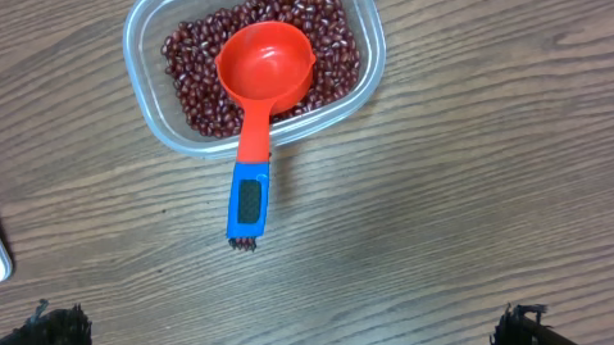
Looking from the camera, how much further away is pixel (230, 302) than pixel (368, 80)? Tell me briefly.
Pixel (230, 302) is 8.5 centimeters farther back.

camera to pixel (128, 208) distance pls
Tell me briefly.
The depth is 34.2 centimeters.

Depth of pixel (562, 263) from the viewer? Tell me briefly.
It's 33.0 centimeters away.

Does pixel (259, 295) lie beyond 20 centimeters of the camera?
yes

Pixel (230, 302) from pixel (562, 263), distance? Tell me briefly.
About 26.7 centimeters, straight-line.

Estimate, in the real 3D scene, the distance from pixel (117, 91) to pixel (442, 245). Tell me briefly.
I get 29.2 centimeters.

